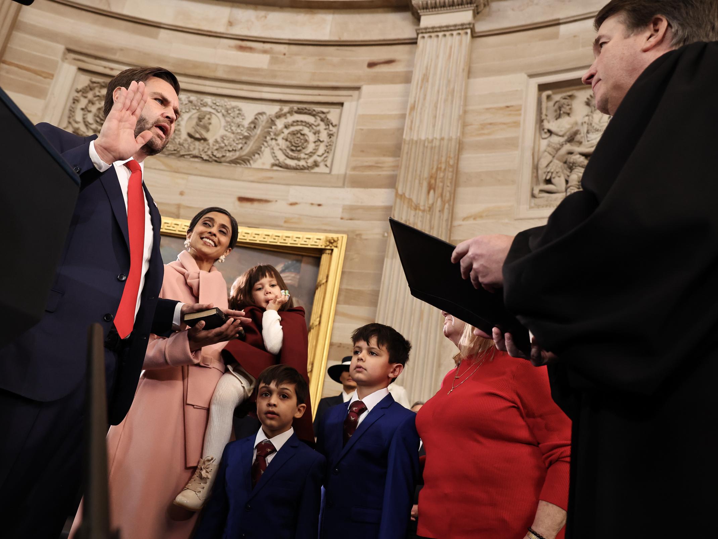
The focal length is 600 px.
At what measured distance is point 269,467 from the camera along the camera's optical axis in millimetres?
2956

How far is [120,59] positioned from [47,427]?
7.10 meters

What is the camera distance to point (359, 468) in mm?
2893

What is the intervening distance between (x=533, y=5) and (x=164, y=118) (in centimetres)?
606

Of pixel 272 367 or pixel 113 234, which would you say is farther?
pixel 272 367

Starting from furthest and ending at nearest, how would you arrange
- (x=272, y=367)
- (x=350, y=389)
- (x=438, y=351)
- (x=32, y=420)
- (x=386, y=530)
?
(x=438, y=351) → (x=350, y=389) → (x=272, y=367) → (x=386, y=530) → (x=32, y=420)

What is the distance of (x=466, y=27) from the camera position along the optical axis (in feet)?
24.0

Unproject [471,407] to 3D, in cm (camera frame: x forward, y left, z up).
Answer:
(238, -44, -55)

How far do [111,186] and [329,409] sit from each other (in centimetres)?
181

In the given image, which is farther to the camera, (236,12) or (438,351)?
(236,12)

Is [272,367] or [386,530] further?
[272,367]

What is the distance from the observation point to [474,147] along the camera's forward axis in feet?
22.7

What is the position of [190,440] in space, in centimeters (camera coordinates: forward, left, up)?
(291, 81, -82)

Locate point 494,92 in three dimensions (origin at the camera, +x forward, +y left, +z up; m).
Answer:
(7.07, -1.60, 2.08)

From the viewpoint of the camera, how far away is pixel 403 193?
22.1 ft

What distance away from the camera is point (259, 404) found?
3.15 m

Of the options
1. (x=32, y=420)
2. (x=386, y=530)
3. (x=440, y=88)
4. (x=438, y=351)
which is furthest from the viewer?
(x=440, y=88)

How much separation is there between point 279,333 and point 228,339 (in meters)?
0.79

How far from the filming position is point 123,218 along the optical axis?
213 centimetres

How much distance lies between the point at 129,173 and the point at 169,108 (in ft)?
1.35

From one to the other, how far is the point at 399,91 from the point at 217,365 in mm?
5245

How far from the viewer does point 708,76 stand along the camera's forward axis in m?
1.20

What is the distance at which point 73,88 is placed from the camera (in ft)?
24.8
